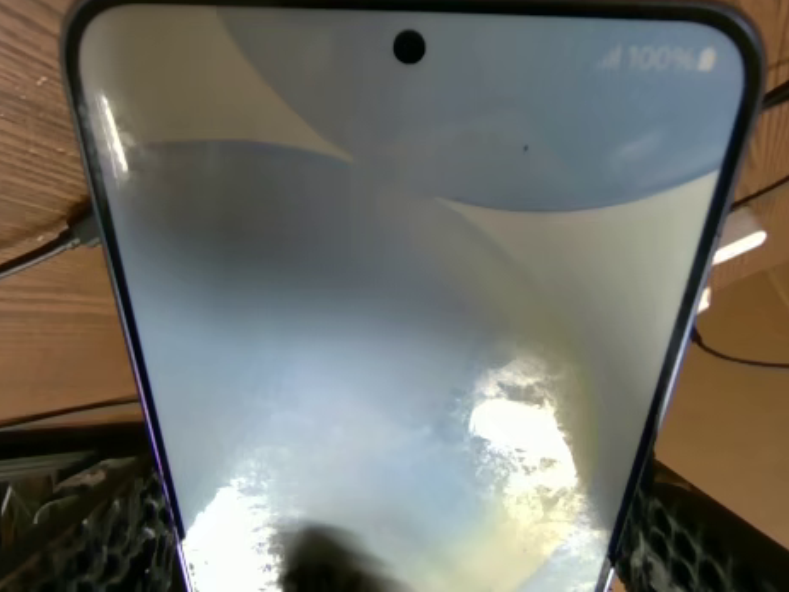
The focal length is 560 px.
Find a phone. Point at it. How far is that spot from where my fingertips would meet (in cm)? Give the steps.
Where the fingertips would meet: pixel (403, 482), depth ≈ 9.5 cm
Phone: pixel (413, 174), depth ≈ 6.4 cm
Forward = object depth − fingertip depth = 6.4 − 9.5 = -3.1 cm
Right of the fingertips ≈ 0.1 cm
Down from the fingertips ≈ -4.6 cm
Total distance = √(forward² + right² + down²) = √((-3.1)² + 0.1² + (-4.6)²) = 5.5 cm
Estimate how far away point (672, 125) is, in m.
0.060
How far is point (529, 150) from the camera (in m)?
0.062
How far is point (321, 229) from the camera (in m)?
0.067
